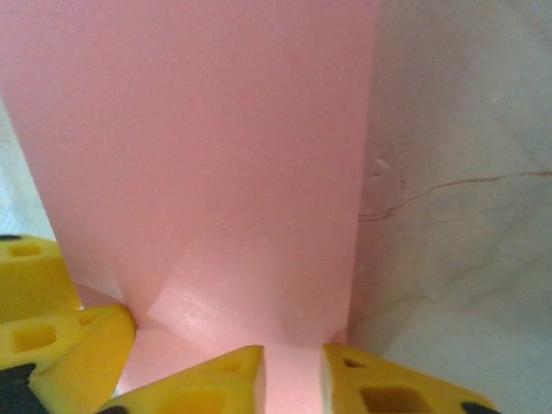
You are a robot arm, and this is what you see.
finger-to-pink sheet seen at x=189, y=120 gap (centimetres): 6.4
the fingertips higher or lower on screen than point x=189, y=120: lower
